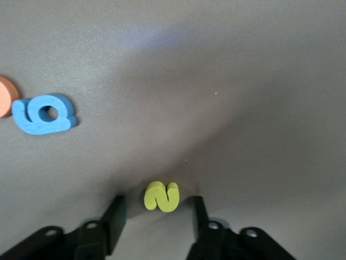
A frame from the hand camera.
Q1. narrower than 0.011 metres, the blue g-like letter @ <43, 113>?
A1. no

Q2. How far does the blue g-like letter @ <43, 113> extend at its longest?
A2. ~0.036 metres

